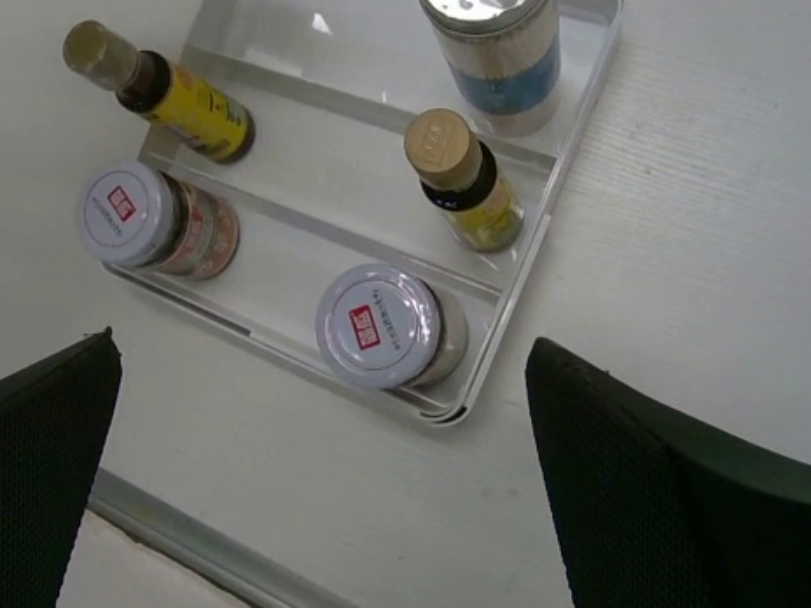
(1) how far ahead along the gripper direction is the grey tray at (311, 32)
Answer in metres. Digits only.
Solution: 0.348
(2) how far ahead along the gripper direction is the yellow label at (200, 114)
Answer in metres. Digits only.
Solution: 0.256
(3) how far ahead along the gripper direction is the slim amber bottle at (152, 88)
Answer in metres. Digits only.
Solution: 0.237
(4) In order to align with the yellow label at (200, 114), should the arm translate left or right?
Solution: left
(5) Side offset from my fingertips to the slim amber bottle at (152, 88) (metres)? Digits only. Positive means right.
Solution: -0.105
(6) Right or left: which way to slide the gripper toward the grey tray at (311, 32)?
Solution: left
